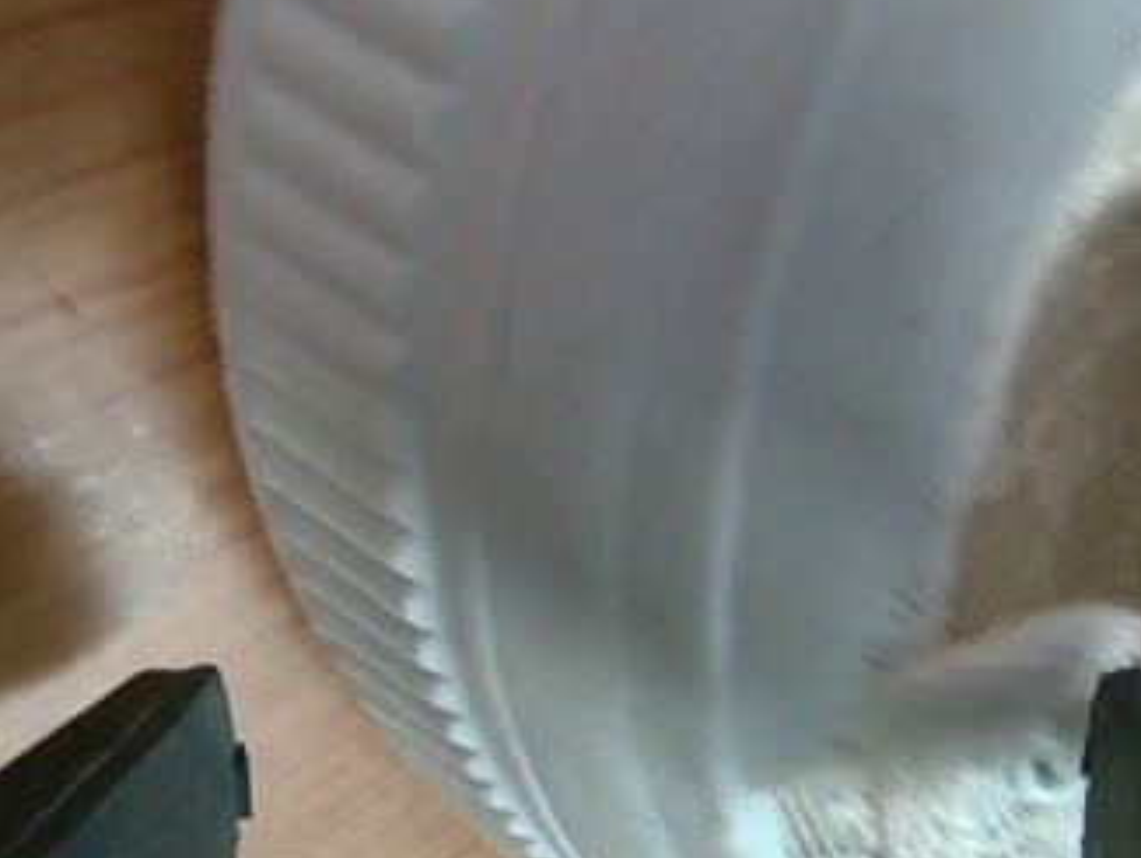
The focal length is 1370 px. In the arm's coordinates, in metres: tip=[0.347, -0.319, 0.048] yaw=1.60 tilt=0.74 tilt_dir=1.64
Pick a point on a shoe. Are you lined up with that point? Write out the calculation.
Shoe: at (810, 201)
Spot straight below the gripper: (662, 753)
Offset right in the picture ≈ 0.000 m
Offset up in the picture ≈ 0.044 m
Picture right, in the arm's axes = (cos(yaw), sin(yaw)) = (cos(1.60), sin(1.60)) = (-0.029, 1.000)
Picture up, in the arm's axes = (-sin(yaw), cos(yaw)) = (-1.000, -0.029)
Move = offset right × picture right + offset up × picture up = 0.000 × (-0.029, 1.000) + 0.044 × (-1.000, -0.029) = (-0.044, -0.001) m
Goal = tip + move = (0.347, -0.319) + (-0.044, -0.001) = (0.303, -0.320) m
Length of the move = √((-0.044)² + (-0.001)²) = 0.044 m
Lined up (within 0.02 m)? 0.044 ≥ 0.02, so no
